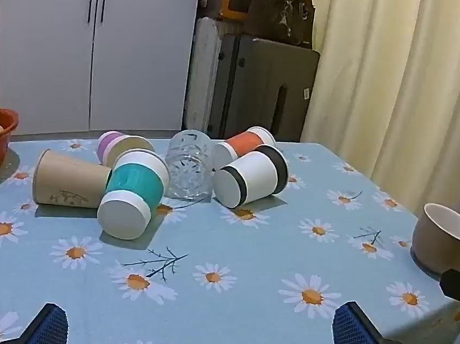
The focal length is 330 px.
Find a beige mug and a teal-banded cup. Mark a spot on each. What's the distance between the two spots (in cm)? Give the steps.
Beige mug: at (444, 236), depth ≈ 34.1 cm
Teal-banded cup: at (136, 188), depth ≈ 34.5 cm
Difference in the image plane ≈ 38.2 cm
Depth difference = 34.5 - 34.1 = 0.4 cm
Straight-line distance = √(difference in the image plane² + depth difference²) = √(38.2² + 0.4²) = 38.2 cm
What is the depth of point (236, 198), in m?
0.43
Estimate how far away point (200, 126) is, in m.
1.68
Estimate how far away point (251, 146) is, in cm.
51.5
